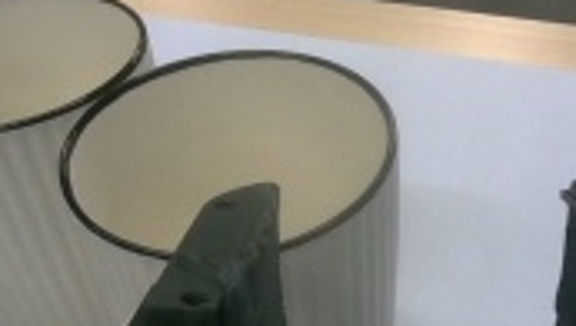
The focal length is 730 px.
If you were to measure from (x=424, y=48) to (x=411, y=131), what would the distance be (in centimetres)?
11.7

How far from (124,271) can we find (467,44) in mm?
334

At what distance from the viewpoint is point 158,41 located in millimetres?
432

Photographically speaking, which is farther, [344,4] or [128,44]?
[344,4]

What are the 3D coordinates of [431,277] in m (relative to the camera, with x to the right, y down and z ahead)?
(0.055, 0.044, 0.273)

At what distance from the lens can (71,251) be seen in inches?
9.03

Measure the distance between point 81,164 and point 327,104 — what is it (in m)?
0.071

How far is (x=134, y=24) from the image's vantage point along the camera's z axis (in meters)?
0.246

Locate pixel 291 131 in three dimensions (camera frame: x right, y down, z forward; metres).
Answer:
(0.002, -0.010, 0.229)

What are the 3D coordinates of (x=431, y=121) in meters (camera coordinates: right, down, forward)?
(0.071, -0.020, 0.354)

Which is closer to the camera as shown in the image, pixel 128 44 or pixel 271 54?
pixel 271 54

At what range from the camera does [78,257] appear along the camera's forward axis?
9.14 inches

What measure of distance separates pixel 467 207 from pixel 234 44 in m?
0.184

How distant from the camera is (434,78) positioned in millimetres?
384

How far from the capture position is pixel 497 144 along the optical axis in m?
0.335

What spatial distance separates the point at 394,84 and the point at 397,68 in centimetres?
1.8

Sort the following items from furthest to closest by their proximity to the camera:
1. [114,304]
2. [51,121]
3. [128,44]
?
[128,44], [51,121], [114,304]

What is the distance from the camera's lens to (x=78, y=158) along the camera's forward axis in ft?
0.638

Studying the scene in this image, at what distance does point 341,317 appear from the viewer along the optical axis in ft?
0.602

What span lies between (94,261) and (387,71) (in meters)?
0.248

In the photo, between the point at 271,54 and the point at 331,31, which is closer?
the point at 271,54

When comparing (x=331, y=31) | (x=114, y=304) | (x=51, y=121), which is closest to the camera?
(x=114, y=304)

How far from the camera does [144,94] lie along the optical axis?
21.6 cm
